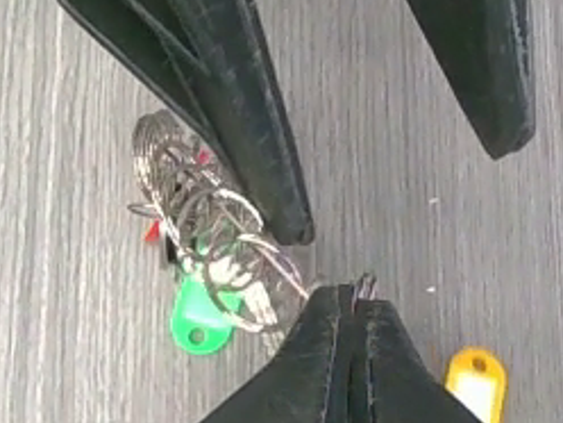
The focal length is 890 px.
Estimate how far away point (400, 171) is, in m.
0.343
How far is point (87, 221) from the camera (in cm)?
32.5
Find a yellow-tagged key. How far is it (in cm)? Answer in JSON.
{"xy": [477, 380], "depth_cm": 32.3}
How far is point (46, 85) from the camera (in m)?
0.332
